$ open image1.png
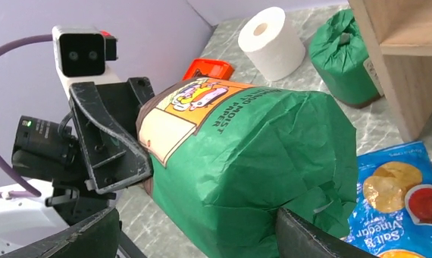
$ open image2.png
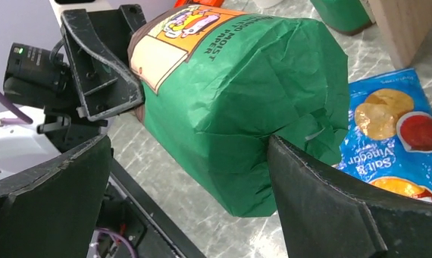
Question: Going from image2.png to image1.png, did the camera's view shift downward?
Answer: no

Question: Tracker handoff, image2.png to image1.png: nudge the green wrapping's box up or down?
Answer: down

